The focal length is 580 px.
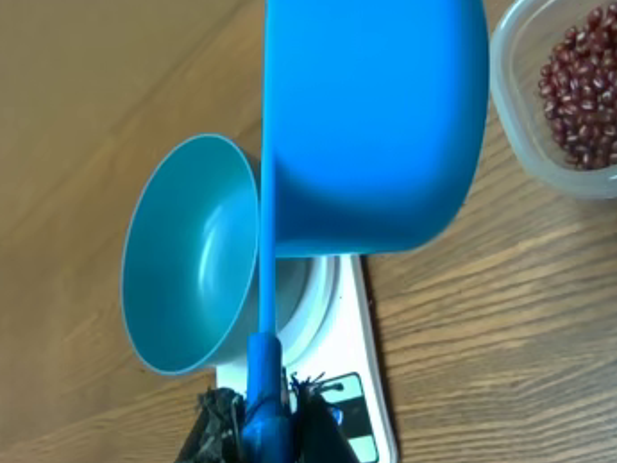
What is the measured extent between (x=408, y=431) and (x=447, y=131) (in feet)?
0.96

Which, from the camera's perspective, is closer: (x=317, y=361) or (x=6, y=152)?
(x=317, y=361)

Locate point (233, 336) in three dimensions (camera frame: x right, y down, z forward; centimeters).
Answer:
(-4.5, 6.3, 34.7)

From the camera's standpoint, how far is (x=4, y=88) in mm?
683

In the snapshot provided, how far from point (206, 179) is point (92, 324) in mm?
334

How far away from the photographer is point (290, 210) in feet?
0.35

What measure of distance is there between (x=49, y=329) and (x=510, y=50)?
2.281ft

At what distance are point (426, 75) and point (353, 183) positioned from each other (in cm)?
2.4

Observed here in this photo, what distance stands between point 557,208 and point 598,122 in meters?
0.07

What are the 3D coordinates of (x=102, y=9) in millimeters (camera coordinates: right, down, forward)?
(-220, -237, 601)

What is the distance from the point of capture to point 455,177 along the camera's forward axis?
0.359 feet

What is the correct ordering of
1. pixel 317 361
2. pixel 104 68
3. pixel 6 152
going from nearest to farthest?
pixel 317 361, pixel 104 68, pixel 6 152

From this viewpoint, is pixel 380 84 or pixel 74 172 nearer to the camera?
pixel 380 84

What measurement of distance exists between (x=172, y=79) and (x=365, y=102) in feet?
2.06

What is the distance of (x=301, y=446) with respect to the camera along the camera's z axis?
7.4 centimetres

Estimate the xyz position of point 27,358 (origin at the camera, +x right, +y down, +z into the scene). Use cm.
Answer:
(-39.4, 17.8, 80.2)

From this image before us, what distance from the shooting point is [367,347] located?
0.38m

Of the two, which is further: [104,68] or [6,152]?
[6,152]

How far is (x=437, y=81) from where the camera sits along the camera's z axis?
4.19 inches

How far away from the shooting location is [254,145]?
1.771 ft

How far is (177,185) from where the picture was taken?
451 mm

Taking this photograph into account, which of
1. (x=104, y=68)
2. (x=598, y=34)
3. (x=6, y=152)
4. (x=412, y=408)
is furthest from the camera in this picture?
(x=6, y=152)

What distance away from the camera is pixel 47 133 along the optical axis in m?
0.77
